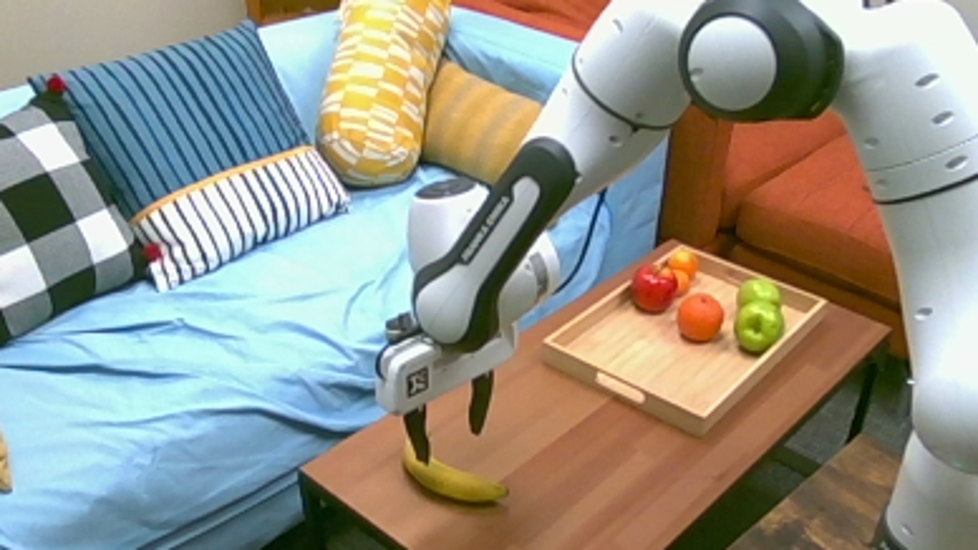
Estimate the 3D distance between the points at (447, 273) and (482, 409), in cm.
32.6
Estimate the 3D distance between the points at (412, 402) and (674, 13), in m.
0.538
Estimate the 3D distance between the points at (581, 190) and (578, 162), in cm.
2.8
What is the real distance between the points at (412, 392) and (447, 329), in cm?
17.7
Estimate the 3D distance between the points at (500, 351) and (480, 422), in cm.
10.1
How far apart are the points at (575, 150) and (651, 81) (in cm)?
9.0
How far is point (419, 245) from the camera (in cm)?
109.3
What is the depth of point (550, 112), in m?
0.912
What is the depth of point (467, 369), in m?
1.210
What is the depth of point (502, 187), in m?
0.926
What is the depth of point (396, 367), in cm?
112.5
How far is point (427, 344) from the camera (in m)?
1.151
